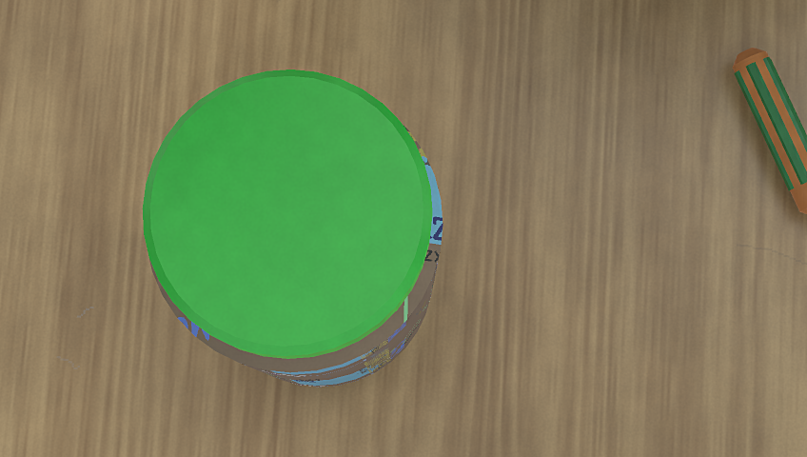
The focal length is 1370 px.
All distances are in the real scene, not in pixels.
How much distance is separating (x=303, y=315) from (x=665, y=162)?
17.7cm

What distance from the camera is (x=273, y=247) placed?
11.55 inches

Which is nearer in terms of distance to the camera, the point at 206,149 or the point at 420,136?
the point at 206,149

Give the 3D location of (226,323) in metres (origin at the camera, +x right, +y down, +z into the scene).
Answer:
(-0.038, 0.020, 0.291)

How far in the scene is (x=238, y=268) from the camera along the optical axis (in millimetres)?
293

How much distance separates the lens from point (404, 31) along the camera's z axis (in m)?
0.436

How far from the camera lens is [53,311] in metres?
0.423

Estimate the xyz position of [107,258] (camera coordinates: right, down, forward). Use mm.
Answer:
(-92, 9, 425)

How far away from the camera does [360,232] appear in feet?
0.964

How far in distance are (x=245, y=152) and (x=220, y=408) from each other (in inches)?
5.63

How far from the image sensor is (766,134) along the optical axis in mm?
423

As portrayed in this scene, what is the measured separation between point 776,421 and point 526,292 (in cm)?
8.5

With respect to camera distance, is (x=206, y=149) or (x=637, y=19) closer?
(x=206, y=149)

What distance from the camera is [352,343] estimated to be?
0.990 feet

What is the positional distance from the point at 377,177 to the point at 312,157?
1.5 centimetres

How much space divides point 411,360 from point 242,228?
0.138m

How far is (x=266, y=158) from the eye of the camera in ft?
0.972

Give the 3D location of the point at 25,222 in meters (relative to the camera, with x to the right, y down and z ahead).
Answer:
(-0.118, -0.002, 0.427)

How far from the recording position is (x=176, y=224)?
29.4cm

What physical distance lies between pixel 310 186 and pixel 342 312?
0.028 meters

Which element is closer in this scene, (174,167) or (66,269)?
(174,167)
